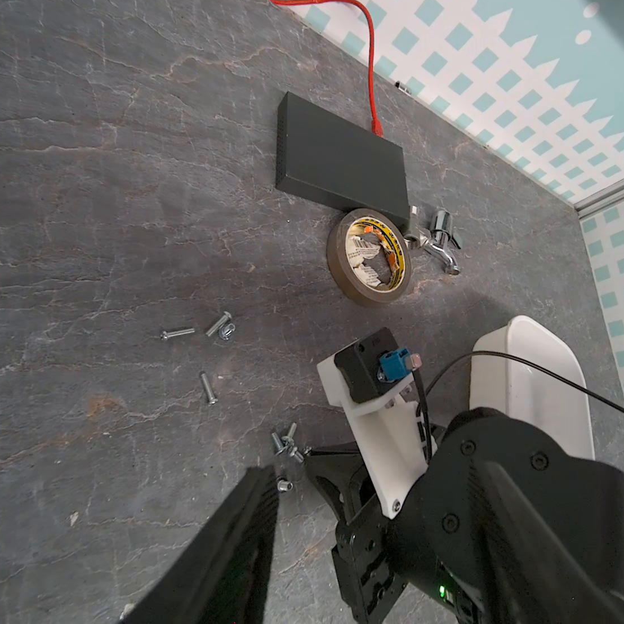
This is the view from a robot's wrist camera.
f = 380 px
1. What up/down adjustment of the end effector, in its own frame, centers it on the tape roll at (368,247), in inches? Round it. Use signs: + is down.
3
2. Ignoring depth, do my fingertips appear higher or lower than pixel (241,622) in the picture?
higher
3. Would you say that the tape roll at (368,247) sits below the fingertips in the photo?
no
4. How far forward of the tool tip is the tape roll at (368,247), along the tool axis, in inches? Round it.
13
